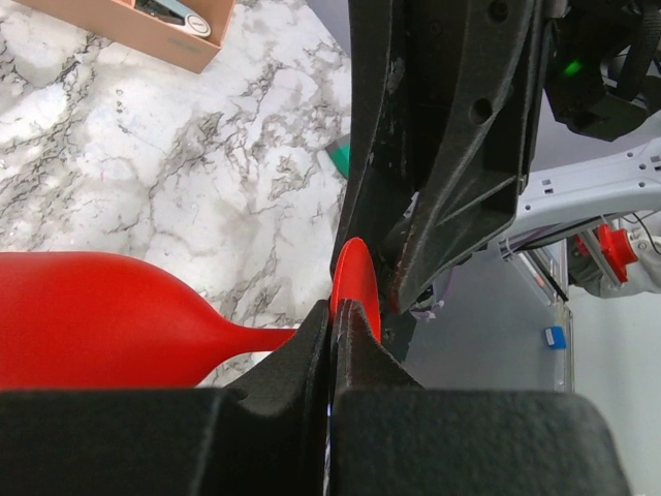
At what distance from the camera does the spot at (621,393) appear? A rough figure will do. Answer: Approximately 84 in.
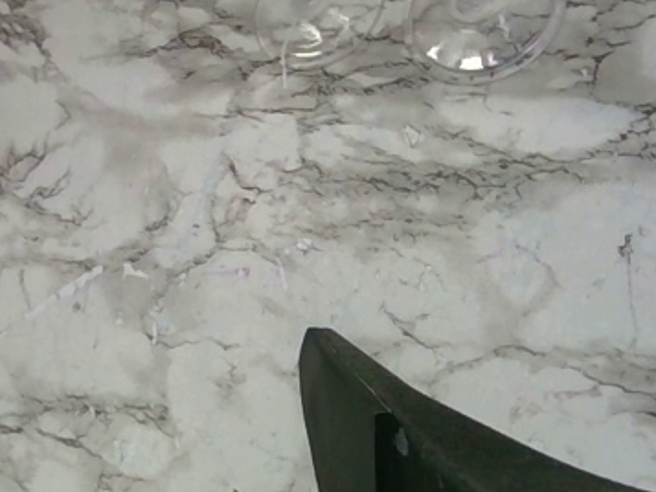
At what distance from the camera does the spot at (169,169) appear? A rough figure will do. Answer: Approximately 16 in.
